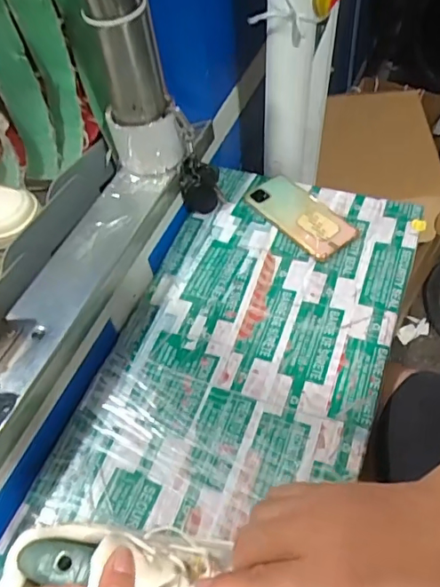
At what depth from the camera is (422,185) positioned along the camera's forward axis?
150.3 centimetres

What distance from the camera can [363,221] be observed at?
2.298 feet

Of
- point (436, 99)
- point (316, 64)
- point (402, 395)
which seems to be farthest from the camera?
point (436, 99)

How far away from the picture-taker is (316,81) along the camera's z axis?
2.445 feet

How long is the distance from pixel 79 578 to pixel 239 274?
15.93 inches

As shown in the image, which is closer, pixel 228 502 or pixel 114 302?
pixel 228 502

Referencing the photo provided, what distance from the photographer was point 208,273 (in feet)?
2.205

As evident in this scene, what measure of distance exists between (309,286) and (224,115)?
341mm

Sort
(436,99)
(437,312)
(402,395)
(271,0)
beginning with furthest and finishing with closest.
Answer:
(437,312) → (436,99) → (271,0) → (402,395)

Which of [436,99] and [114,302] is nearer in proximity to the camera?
[114,302]

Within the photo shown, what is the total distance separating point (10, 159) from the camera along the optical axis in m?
0.665

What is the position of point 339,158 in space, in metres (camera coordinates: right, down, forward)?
(0.331, -0.372, 1.402)

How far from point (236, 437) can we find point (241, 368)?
0.274 ft

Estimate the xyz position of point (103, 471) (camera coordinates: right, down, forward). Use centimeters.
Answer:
(-12.2, 18.8, 52.2)

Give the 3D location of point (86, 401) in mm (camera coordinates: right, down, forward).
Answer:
(-151, 124, 573)

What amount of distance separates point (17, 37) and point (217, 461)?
532 mm

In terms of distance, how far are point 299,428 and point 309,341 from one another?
0.110m

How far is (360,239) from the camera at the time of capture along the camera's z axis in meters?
0.678

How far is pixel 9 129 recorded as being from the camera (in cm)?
68.8

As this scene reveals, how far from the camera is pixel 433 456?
0.522m

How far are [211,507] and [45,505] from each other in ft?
0.549

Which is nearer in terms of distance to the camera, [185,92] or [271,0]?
[271,0]

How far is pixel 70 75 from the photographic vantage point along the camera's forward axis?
0.646 metres
